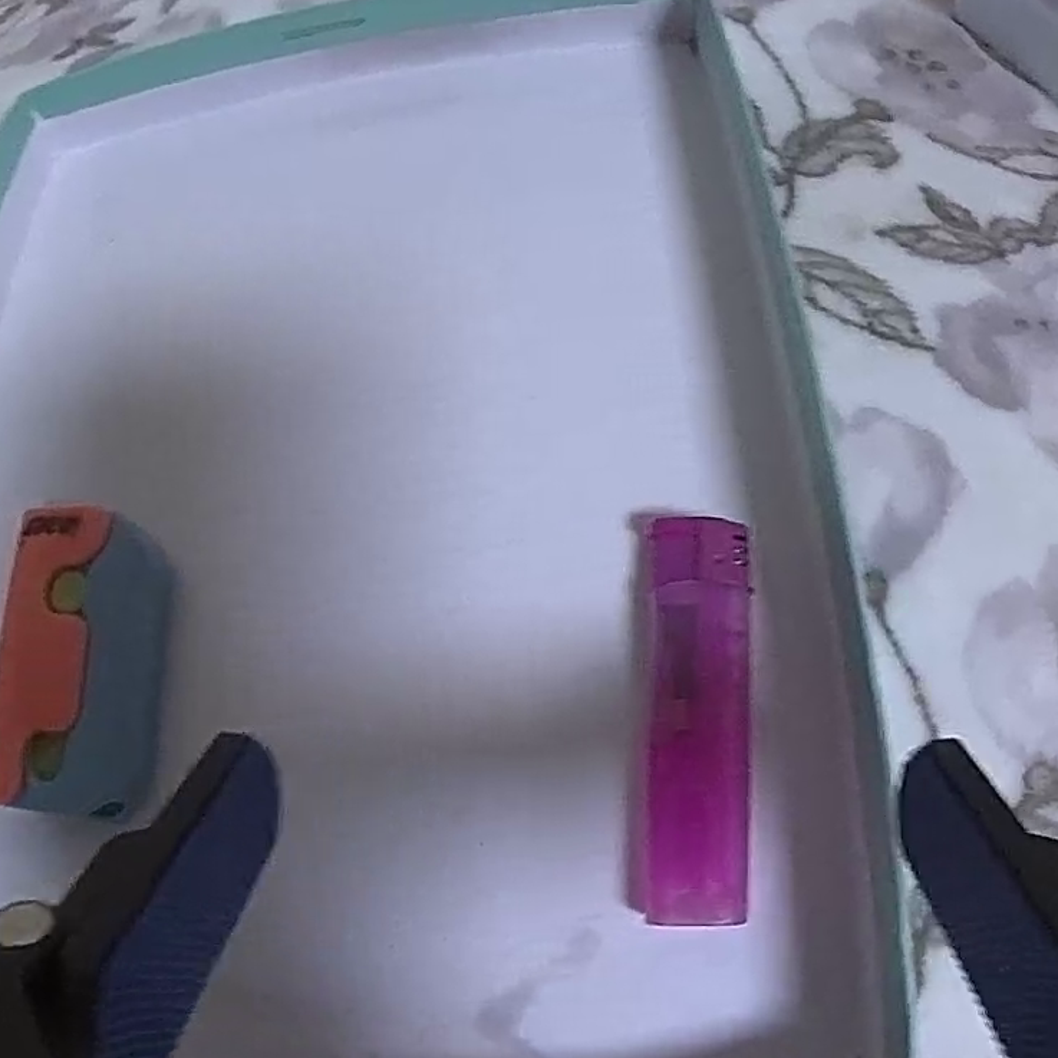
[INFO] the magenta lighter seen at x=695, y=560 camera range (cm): 17.3
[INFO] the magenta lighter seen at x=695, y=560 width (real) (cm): 1.9
